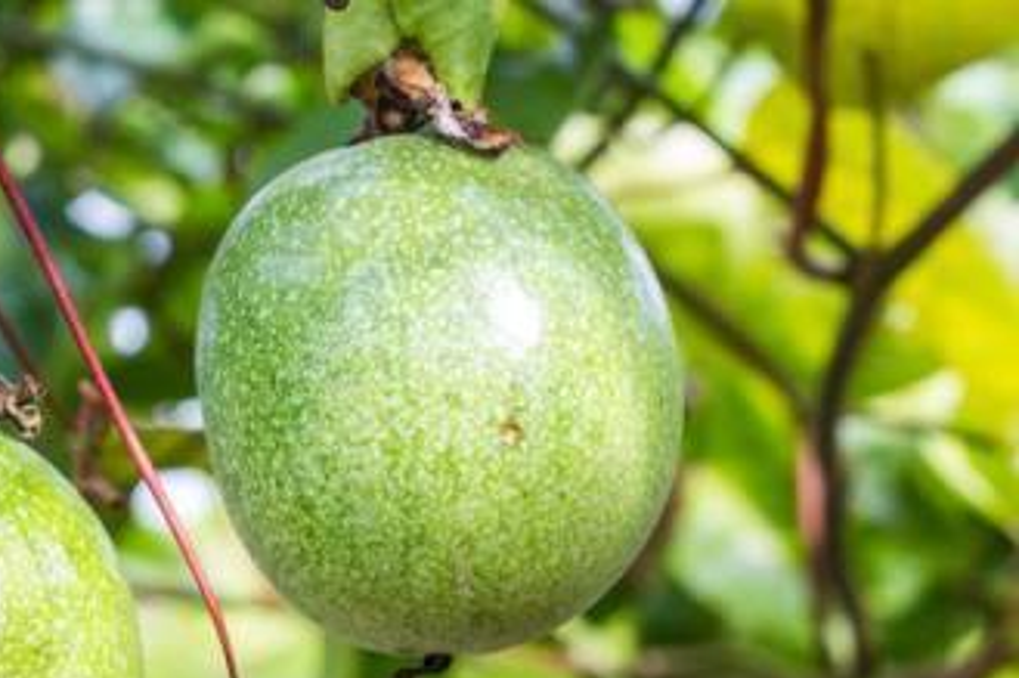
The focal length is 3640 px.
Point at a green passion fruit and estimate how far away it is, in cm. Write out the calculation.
Location: (435, 391)
Edge pixels: (360, 150), (515, 639)
Apparent span = √((515 − 360)² + (639 − 150)²) = 513 px
Real span ≈ 6.1 cm
Depth = focal length × real span ÷ apparent span = 3640 × 6.1 ÷ 513 = 43.3 cm
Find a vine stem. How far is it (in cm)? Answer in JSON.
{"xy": [91, 357], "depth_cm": 44.9}
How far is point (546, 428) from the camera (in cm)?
42.5
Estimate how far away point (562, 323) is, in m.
0.428
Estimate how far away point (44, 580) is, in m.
0.424
